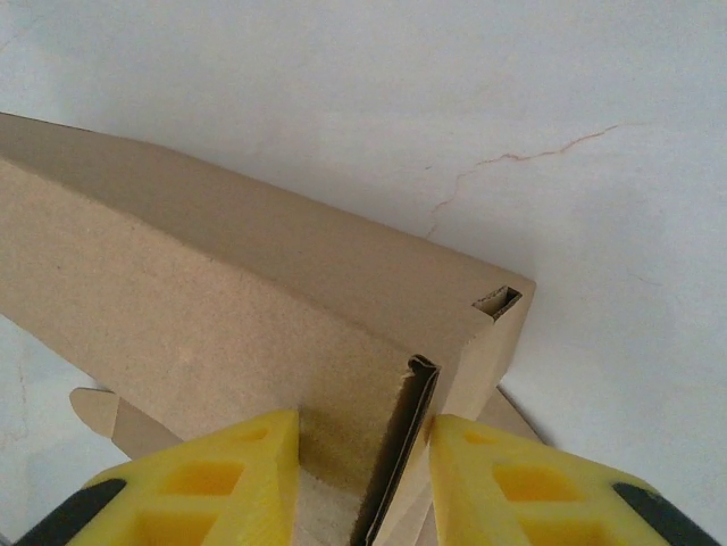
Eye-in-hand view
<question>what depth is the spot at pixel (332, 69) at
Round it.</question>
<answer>25 cm</answer>
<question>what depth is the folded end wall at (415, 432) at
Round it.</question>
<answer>9 cm</answer>
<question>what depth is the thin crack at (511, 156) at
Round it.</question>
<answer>21 cm</answer>
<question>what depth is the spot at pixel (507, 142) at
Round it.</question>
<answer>21 cm</answer>
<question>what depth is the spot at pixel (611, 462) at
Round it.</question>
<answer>21 cm</answer>
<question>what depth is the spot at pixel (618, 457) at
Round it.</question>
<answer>21 cm</answer>
